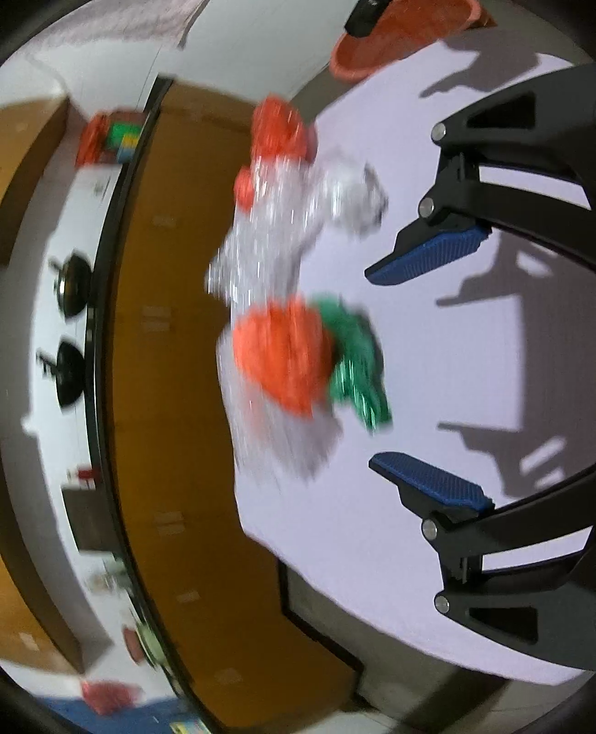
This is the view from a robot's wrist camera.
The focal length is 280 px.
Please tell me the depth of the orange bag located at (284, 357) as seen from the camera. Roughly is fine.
Approximately 17 cm.

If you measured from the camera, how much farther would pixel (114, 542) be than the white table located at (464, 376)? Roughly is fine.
Pixel (114, 542) is 91 cm farther back.

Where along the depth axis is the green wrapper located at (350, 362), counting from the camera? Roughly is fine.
The depth is 20 cm.

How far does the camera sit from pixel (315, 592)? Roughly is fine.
The depth is 103 cm.

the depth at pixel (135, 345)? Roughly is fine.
About 87 cm from the camera.

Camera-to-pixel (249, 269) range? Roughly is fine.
Around 27 cm.

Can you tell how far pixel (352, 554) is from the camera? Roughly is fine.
It's about 22 cm away.

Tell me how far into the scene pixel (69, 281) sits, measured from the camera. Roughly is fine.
Close to 83 cm.

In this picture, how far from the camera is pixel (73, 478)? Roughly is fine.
Pixel (73, 478) sits about 102 cm away.

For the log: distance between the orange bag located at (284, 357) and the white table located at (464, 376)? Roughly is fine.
Close to 11 cm.

